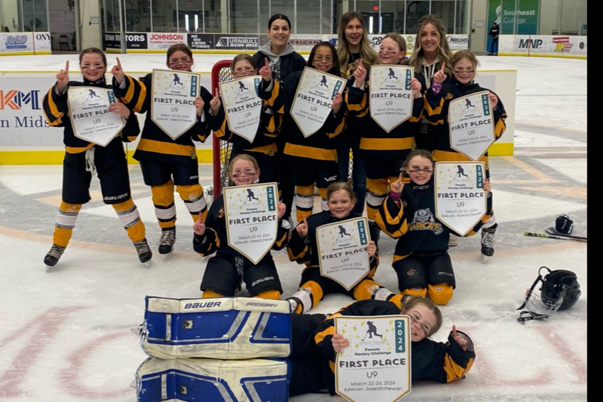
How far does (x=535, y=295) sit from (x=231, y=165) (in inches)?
70.1

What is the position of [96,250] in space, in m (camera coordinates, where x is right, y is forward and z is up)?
(-1.41, 4.77, -0.34)

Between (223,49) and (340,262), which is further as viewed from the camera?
(223,49)

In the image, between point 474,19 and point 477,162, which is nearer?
point 477,162

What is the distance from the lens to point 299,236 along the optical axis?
3674 mm

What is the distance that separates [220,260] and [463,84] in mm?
1847

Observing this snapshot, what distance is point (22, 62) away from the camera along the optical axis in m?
19.0

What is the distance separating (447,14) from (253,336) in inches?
989

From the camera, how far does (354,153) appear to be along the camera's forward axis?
455 centimetres

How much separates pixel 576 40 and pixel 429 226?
20.8m

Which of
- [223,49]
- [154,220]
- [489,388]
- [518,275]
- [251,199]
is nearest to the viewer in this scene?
[489,388]

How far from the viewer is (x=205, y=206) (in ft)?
15.2

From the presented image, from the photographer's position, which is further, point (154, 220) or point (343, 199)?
point (154, 220)

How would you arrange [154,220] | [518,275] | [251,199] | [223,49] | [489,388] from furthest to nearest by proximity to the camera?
[223,49] → [154,220] → [518,275] → [251,199] → [489,388]

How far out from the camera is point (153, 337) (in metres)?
2.60

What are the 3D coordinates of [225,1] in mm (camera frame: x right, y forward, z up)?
(-2821, 25864, 7446)

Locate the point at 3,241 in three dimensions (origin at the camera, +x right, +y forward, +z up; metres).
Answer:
(-2.13, 4.93, -0.29)

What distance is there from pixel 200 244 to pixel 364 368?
129 centimetres

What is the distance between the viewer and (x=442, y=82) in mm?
4084

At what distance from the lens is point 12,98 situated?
729 cm

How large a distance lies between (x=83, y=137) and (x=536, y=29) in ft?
75.5

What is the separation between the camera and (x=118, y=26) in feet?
81.9

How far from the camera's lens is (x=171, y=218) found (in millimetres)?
4651
